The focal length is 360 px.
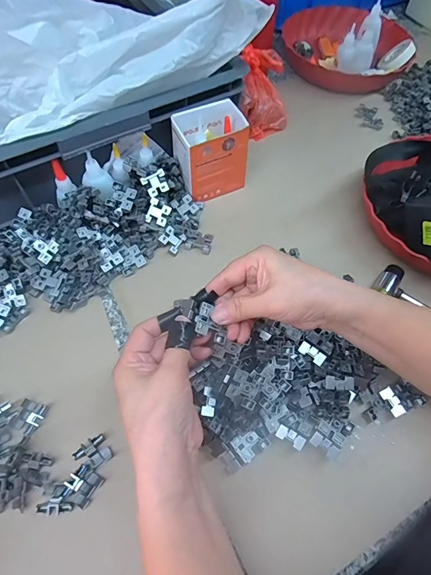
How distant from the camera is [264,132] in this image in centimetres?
59.3

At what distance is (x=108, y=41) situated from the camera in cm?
37.6

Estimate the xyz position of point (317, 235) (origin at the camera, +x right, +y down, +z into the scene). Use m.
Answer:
(0.141, -0.072, 0.490)

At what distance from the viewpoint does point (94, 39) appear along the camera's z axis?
381 millimetres

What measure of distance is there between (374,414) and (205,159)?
0.349 m

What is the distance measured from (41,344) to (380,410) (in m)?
0.368

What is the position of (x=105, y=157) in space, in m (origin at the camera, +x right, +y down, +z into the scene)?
(-0.134, -0.158, 0.445)

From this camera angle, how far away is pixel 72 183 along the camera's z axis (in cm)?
45.2

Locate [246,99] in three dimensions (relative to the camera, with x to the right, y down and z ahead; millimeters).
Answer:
(47, -282, 541)

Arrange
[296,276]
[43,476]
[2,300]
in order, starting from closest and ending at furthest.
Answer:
1. [296,276]
2. [43,476]
3. [2,300]

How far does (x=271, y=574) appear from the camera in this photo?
0.295m

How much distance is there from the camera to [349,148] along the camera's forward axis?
0.618 m

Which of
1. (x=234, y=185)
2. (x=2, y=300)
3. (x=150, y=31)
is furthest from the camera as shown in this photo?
(x=234, y=185)

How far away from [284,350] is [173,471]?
158 millimetres

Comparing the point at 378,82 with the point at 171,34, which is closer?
the point at 171,34

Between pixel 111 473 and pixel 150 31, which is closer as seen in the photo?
pixel 111 473

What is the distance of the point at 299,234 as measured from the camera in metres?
0.491

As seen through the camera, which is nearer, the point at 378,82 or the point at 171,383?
the point at 171,383

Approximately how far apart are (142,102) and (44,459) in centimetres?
39.7

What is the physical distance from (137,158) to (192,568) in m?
0.441

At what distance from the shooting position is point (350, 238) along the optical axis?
0.488m

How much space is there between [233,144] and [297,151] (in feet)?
0.800

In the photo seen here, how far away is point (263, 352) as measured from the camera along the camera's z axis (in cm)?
34.3
